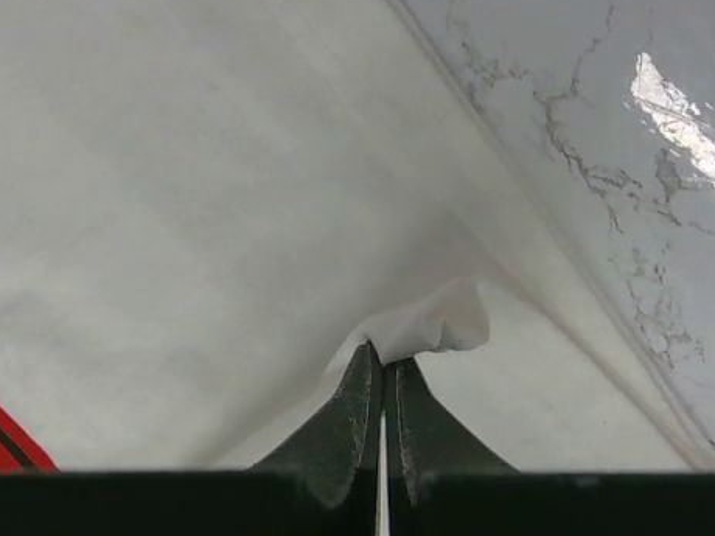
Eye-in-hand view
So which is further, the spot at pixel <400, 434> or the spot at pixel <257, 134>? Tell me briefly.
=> The farther one is the spot at pixel <257, 134>.
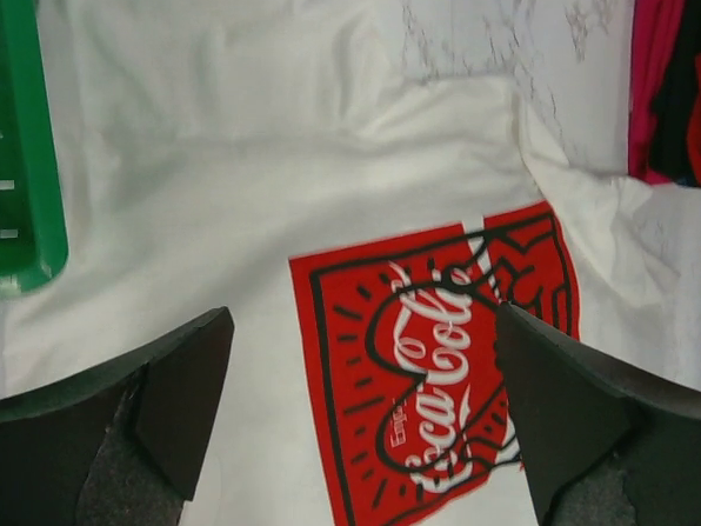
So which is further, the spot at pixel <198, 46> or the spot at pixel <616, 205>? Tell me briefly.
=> The farther one is the spot at pixel <616, 205>.
